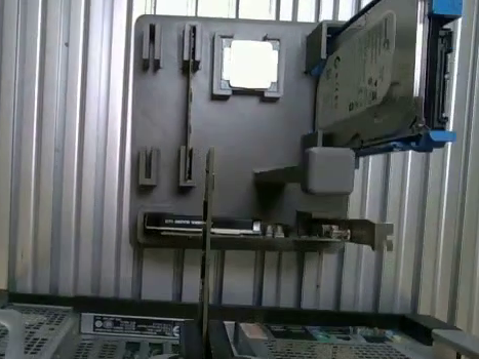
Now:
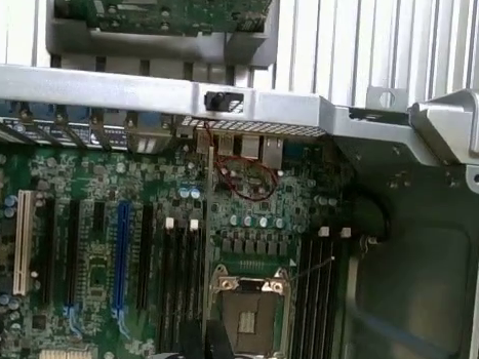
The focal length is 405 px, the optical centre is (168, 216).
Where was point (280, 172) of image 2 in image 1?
out of view
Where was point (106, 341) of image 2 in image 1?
out of view
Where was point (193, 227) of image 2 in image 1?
out of view
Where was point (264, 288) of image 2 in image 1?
out of view
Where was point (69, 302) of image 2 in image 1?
out of view
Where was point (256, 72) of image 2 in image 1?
[325, 256]
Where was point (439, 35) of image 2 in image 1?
out of view
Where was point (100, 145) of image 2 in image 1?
hidden
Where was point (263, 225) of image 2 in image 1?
out of view
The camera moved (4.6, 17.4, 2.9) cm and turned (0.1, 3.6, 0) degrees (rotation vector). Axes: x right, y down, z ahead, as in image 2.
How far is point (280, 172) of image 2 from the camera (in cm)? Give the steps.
In image 1: out of view, so can't triangulate
Estimated depth: about 35.0 cm
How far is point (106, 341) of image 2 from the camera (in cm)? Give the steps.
In image 1: out of view, so can't triangulate
Estimated depth: about 35.0 cm
